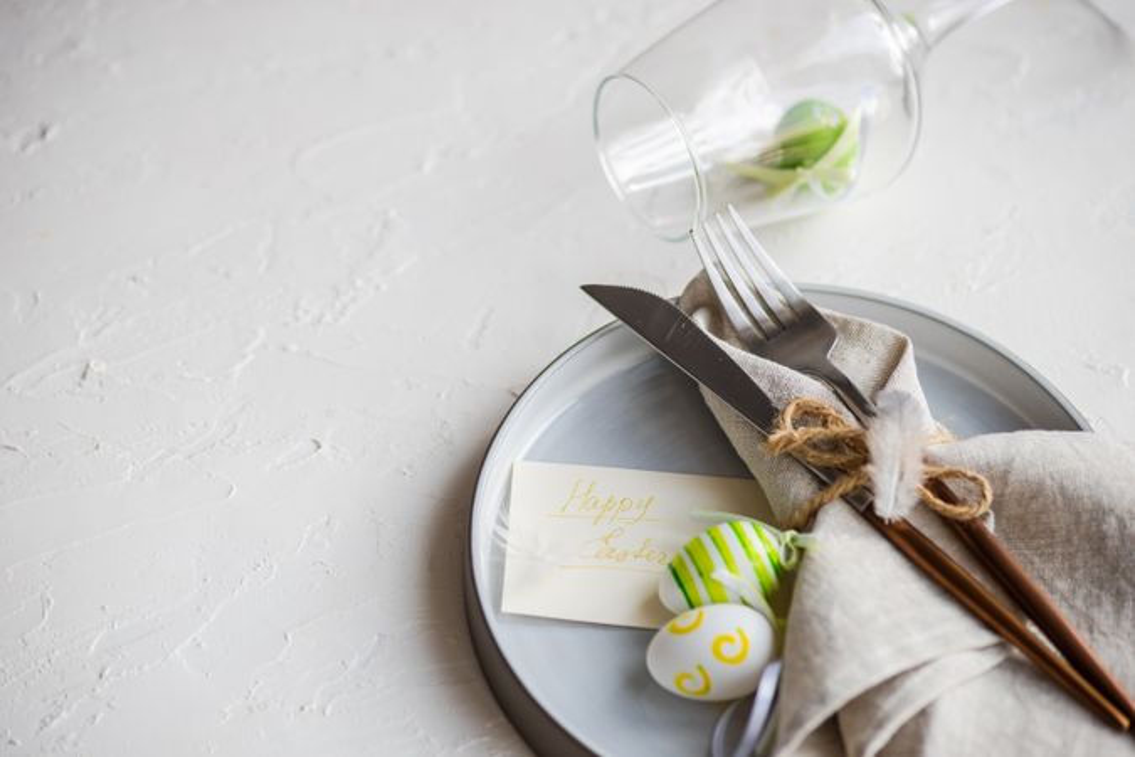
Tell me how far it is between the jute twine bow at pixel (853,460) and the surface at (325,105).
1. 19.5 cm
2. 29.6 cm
2
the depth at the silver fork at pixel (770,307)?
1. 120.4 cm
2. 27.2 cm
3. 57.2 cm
3
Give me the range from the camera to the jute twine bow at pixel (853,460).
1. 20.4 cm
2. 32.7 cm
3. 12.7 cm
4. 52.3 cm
4
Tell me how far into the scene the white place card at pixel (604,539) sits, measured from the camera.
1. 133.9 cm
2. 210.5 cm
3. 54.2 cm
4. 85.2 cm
3
